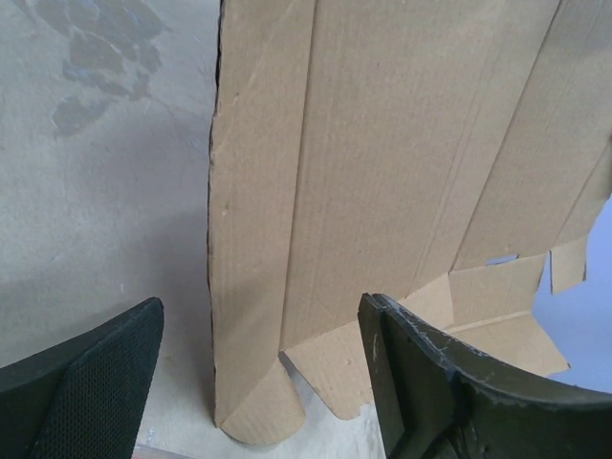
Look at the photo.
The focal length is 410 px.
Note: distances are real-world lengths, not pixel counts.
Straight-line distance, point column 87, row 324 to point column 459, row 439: 131 millimeters.
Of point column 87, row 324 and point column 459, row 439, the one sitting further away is point column 87, row 324.
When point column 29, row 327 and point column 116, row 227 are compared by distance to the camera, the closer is point column 29, row 327.
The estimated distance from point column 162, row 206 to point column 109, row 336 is 105 millimeters.
